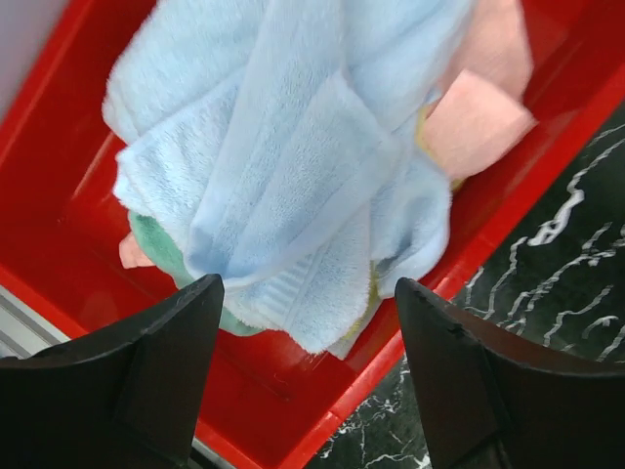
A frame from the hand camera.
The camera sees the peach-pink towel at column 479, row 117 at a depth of 9.3 in.
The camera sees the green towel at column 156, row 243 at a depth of 10.3 in.
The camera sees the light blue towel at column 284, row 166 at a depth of 7.4 in.
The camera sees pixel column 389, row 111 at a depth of 7.6 in.
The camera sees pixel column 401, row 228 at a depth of 9.4 in.
